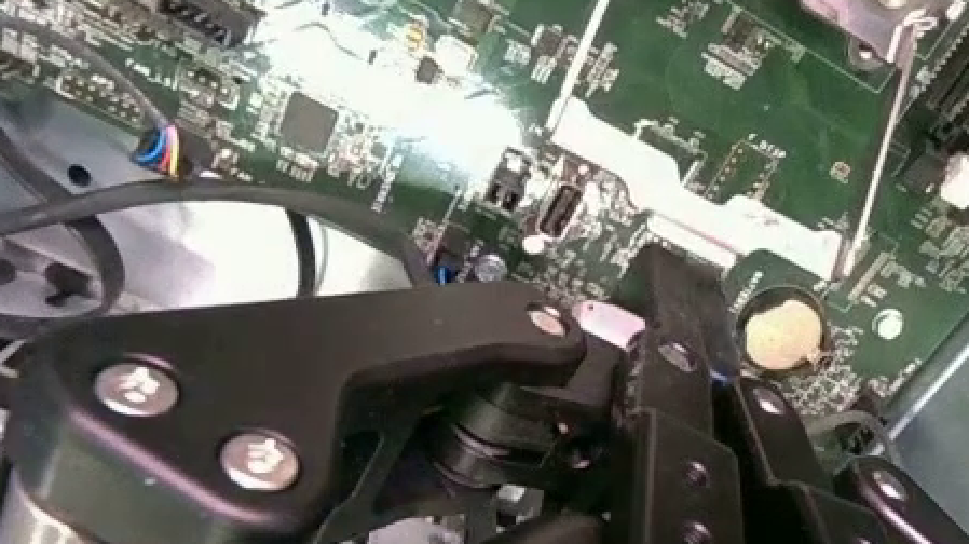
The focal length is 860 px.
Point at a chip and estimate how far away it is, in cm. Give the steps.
Location: (305, 126)
Edge pixels: (283, 114), (331, 133)
Size in pixels = √((331 − 283)² + (133 − 114)²) = 52 px
Actual size ≈ 1.1 cm
Distance from the camera = focal length × actual size / size in pixels = 860 × 1.1 / 52 = 18.2 cm
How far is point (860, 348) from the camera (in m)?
0.223
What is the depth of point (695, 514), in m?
0.088
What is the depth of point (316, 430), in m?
0.077
